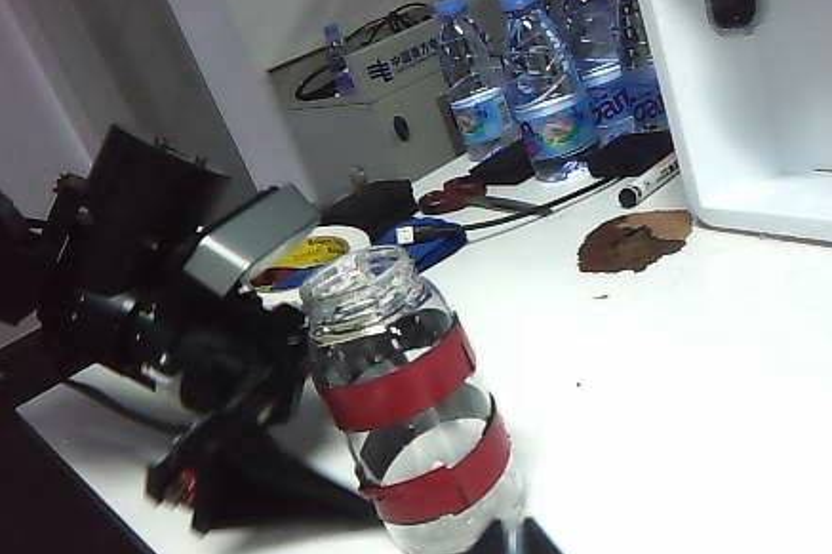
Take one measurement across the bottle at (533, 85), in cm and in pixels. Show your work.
Actual size ≈ 6.1 cm
Opposite edges: (508, 94), (574, 71)
Apparent size = √((574 - 508)² + (94 - 71)²) = 70 px
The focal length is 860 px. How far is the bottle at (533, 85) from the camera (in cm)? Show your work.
Depth = focal length × actual size / apparent size = 860 × 6.1 / 70 = 74.9 cm
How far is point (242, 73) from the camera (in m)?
2.241
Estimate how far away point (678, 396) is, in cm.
41.4
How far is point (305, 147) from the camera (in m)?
2.236
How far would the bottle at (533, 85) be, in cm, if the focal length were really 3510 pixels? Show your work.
Depth = focal length × actual size / apparent size = 3510 × 6.1 / 70 = 305.9 cm
